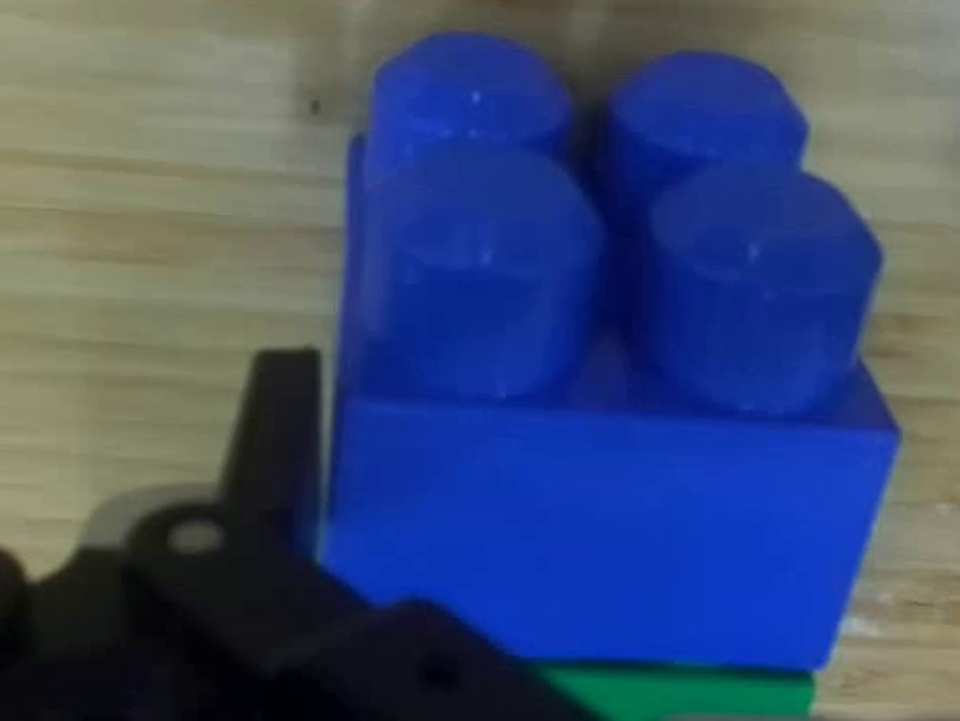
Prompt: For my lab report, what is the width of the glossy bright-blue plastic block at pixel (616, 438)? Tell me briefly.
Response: The glossy bright-blue plastic block at pixel (616, 438) has a width of 6.0 centimetres.

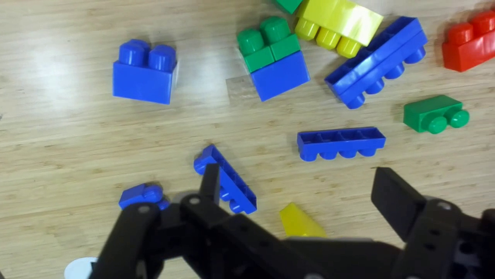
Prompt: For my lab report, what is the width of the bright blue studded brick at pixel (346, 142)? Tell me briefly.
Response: The bright blue studded brick at pixel (346, 142) has a width of 4.3 centimetres.

